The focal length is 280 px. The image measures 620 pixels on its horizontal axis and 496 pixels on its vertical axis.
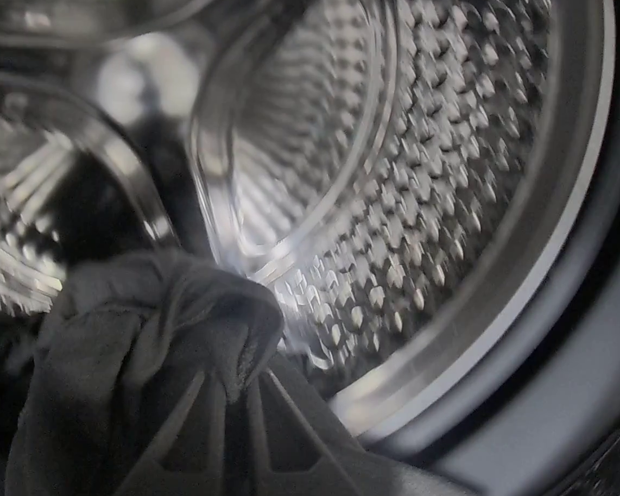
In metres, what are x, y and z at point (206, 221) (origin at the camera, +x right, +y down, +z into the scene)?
(-0.096, -0.024, 0.252)

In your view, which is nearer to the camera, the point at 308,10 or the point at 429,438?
the point at 429,438

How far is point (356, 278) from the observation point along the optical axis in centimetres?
28.8

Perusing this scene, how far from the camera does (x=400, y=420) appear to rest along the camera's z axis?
13.2 centimetres

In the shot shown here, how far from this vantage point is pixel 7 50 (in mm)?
91

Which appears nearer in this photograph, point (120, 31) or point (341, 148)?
point (120, 31)

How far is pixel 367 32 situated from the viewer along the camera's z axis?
9.67 inches

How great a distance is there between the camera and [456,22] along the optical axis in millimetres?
179

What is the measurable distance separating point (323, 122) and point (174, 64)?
0.19m

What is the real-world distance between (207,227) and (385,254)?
0.17m

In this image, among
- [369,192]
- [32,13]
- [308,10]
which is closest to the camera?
[32,13]

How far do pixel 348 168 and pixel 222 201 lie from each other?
0.522 feet

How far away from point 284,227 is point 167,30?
9.63 inches

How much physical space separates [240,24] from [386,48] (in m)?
0.16

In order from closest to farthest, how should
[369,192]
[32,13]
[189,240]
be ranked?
[32,13], [189,240], [369,192]

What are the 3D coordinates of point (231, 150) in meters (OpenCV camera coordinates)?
(-0.063, -0.081, 0.218)

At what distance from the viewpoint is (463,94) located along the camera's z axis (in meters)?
0.20

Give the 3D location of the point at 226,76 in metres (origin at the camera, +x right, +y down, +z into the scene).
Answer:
(-0.058, -0.132, 0.185)

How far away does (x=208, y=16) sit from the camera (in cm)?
15.2

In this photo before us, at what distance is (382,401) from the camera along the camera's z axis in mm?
144

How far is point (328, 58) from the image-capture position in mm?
274

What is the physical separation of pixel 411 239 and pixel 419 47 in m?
0.17

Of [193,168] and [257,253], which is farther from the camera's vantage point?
[257,253]
